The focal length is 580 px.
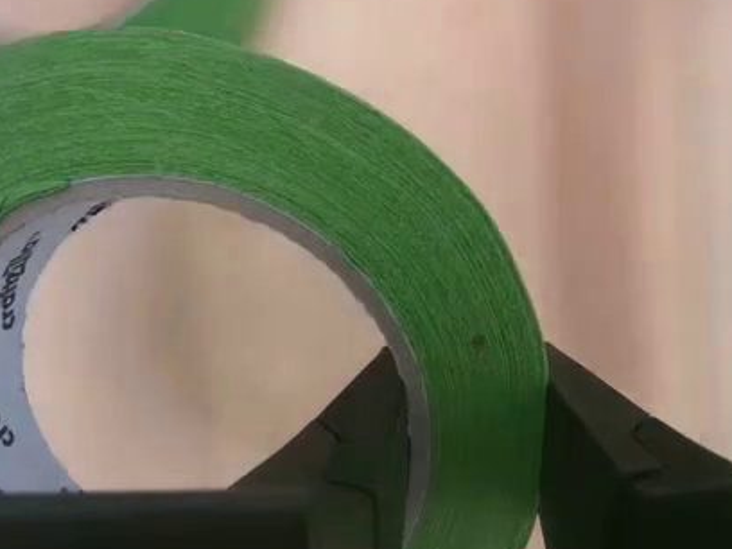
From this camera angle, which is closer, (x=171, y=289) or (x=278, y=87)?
(x=278, y=87)

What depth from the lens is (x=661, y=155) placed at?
186mm

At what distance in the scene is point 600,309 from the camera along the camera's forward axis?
7.42 inches

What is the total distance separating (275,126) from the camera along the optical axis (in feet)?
0.270

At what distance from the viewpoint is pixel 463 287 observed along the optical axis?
0.084m

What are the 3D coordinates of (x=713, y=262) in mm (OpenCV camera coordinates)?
(118, -4, 189)

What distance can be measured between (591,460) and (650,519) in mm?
13

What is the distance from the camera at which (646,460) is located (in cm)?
6.2

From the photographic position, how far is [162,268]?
182 mm

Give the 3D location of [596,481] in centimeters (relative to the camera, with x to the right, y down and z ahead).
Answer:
(2.7, 2.4, 6.5)

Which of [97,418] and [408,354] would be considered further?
[97,418]

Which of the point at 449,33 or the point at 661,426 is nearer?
the point at 661,426

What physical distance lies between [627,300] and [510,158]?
0.203 feet

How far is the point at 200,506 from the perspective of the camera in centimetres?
3.5

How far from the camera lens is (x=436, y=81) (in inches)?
7.15

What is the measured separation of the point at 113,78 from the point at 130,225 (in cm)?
10.6

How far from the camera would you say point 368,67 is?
181 millimetres

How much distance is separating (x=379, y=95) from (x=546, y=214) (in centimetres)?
6.5

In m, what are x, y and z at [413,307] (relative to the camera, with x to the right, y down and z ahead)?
(0.007, 0.005, 0.085)

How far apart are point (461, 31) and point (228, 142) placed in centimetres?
12.4
